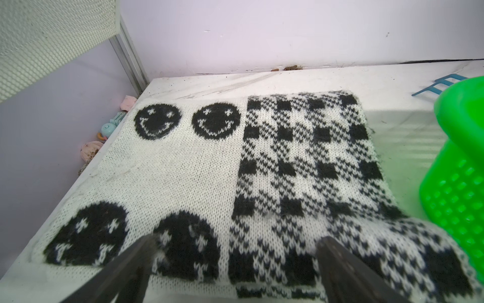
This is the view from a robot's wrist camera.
Along the gripper's pointing direction, how far is the fingertip plane from the black-and-white knitted scarf at (x=288, y=157)? Round it. Use a full sentence. Answer: The black-and-white knitted scarf at (x=288, y=157) lies ahead of the gripper tips, along the gripper axis, by 9 cm.
teleop check: sideways distance from claw to the black-and-white knitted scarf at (x=288, y=157)? Round it. Use a full sentence. Answer: Measured left/right from the fingertips, the black-and-white knitted scarf at (x=288, y=157) sits 5 cm to the right.
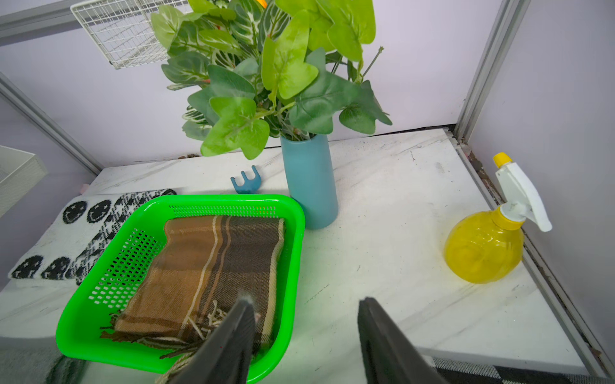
Along the gripper's pointing direction, how far is the fingertip plane from the yellow spray bottle at (x=482, y=248)? Round it. Use a full sentence. Answer: The yellow spray bottle at (x=482, y=248) lies ahead of the gripper tips, along the gripper axis, by 18 cm.
teleop check: sideways distance from claw to the yellow spray bottle at (x=482, y=248)? Round it. Use a full sentence. Answer: Measured left/right from the fingertips, the yellow spray bottle at (x=482, y=248) sits 26 cm to the right.
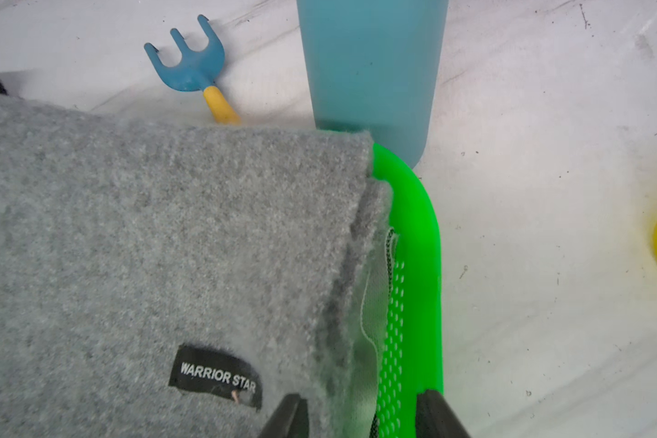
Along the gripper's pointing direction, how far is the fingertip plane from the scarf at (x=115, y=249)? Round it. Use a full sentence. Answer: The scarf at (x=115, y=249) lies ahead of the gripper tips, along the gripper axis, by 7 cm.
teleop check: sideways distance from claw to the scarf at (x=115, y=249)? Round it. Use a full sentence. Answer: Measured left/right from the fingertips, the scarf at (x=115, y=249) sits 12 cm to the left.
